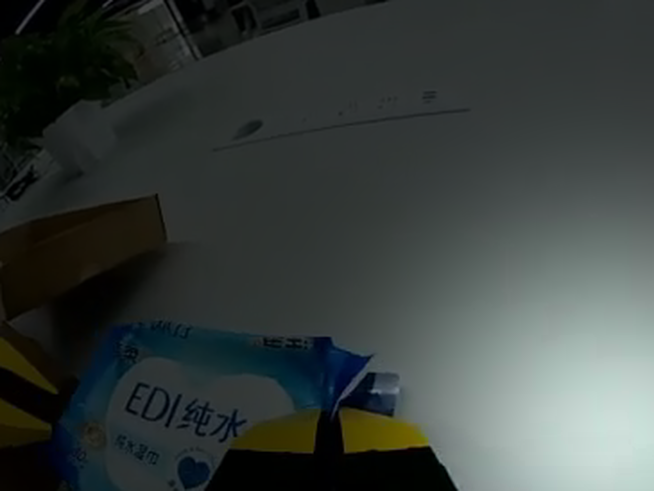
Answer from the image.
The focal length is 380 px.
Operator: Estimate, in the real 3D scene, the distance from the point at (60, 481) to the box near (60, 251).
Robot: 16.1 centimeters
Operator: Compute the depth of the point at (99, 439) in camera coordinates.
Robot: 14.9 centimeters
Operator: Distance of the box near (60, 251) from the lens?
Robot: 19.7 centimeters
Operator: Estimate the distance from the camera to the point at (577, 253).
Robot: 17.1 centimeters
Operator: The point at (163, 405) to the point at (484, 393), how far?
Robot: 14.4 centimeters
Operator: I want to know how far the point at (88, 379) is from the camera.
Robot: 17.9 centimeters
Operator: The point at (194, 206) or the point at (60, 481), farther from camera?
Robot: the point at (194, 206)
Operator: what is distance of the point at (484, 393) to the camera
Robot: 14.5 centimeters
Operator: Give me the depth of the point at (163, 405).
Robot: 15.2 centimeters
